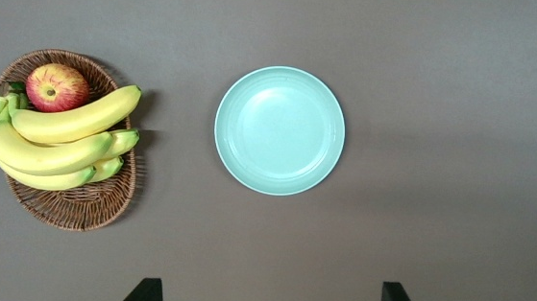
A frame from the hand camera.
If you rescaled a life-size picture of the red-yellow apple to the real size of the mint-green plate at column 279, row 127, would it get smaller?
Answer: no
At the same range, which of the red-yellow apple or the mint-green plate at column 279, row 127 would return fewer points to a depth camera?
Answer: the red-yellow apple
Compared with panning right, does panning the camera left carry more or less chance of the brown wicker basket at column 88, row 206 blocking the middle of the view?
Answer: more
